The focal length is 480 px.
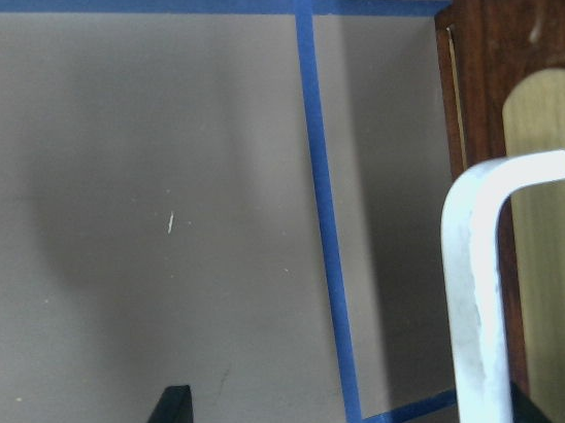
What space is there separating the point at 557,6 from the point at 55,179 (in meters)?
0.216

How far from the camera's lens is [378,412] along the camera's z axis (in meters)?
0.279

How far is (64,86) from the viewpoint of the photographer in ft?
0.733

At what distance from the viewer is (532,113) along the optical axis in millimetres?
160

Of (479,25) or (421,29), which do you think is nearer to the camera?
(479,25)

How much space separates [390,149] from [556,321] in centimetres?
15.1

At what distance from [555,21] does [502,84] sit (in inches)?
1.30

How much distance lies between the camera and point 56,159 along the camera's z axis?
0.222 meters

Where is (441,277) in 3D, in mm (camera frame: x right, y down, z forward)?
(99, 41, 293)

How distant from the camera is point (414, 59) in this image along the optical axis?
28.5cm

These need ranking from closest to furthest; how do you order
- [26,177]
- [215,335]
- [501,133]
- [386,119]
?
[501,133] < [26,177] < [215,335] < [386,119]

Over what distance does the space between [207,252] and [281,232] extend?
41 mm

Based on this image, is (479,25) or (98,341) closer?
(479,25)

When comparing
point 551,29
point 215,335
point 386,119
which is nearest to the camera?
point 551,29

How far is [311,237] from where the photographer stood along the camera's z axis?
264 mm

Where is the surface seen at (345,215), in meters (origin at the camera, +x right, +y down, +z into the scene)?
(0.036, 0.002, 0.271)

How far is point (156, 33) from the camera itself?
23.7 cm

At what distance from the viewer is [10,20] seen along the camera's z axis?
0.216m

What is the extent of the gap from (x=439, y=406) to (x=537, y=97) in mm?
209

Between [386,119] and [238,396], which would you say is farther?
[386,119]

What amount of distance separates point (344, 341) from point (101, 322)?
13.1 cm

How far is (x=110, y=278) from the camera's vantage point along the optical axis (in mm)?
230

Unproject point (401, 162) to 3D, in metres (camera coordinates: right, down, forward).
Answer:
(0.071, -0.029, 0.283)
